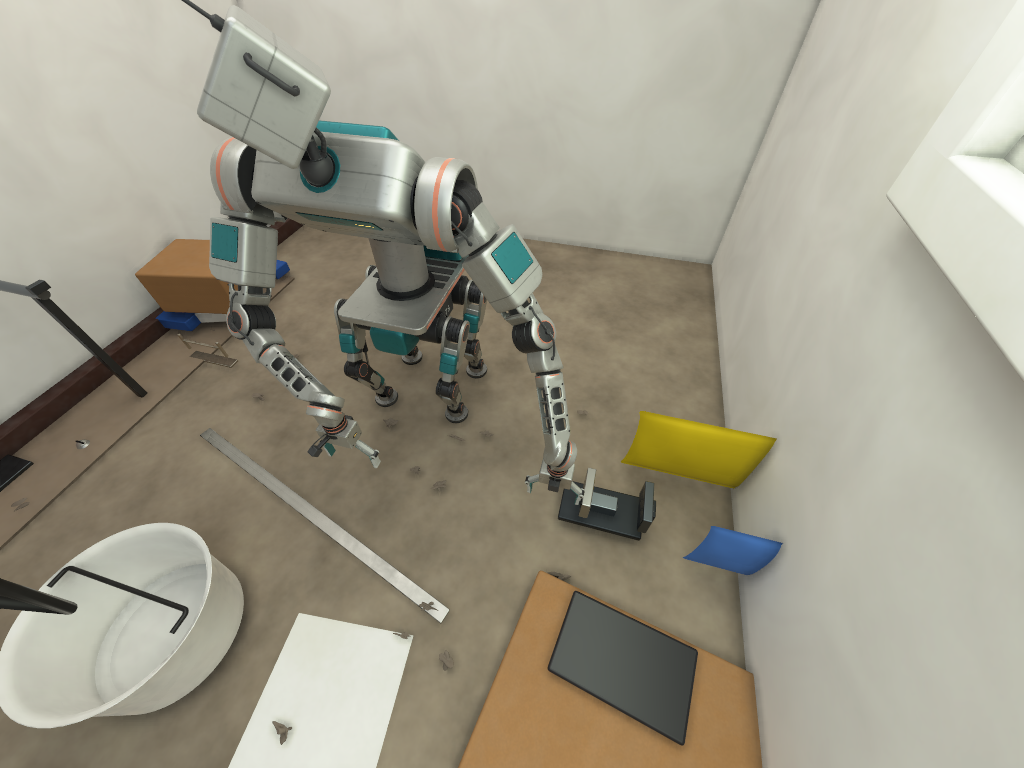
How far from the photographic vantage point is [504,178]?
243.3 centimetres

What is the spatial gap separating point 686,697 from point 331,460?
1.362m

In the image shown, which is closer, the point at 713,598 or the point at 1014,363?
the point at 1014,363

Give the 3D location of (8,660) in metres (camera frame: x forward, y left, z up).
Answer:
(0.945, 1.166, -0.640)

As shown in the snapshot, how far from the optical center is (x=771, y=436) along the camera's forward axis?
49.80 inches

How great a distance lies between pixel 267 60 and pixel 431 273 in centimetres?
76.4

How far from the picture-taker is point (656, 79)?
75.10 inches

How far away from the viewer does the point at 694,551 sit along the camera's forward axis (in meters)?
1.244

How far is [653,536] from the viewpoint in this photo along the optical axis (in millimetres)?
1381

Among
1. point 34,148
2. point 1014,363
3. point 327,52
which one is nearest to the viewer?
point 1014,363

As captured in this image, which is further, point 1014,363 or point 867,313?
point 867,313

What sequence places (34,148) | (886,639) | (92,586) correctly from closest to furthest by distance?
(886,639) → (92,586) → (34,148)

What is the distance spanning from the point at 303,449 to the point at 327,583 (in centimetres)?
55.0

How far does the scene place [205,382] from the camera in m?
1.850

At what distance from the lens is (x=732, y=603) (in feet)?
4.084

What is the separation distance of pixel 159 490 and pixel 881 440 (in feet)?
7.077

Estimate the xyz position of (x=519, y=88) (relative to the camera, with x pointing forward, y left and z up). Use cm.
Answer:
(208.0, -3.8, 150.6)

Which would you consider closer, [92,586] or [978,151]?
[978,151]

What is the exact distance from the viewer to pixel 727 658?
115.2 cm

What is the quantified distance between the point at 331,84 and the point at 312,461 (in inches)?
84.23

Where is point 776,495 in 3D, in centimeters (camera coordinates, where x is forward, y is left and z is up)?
(116.3, -75.3, -31.8)

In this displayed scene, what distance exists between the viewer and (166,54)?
187.8 cm

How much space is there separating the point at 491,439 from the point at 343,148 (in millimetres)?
1090
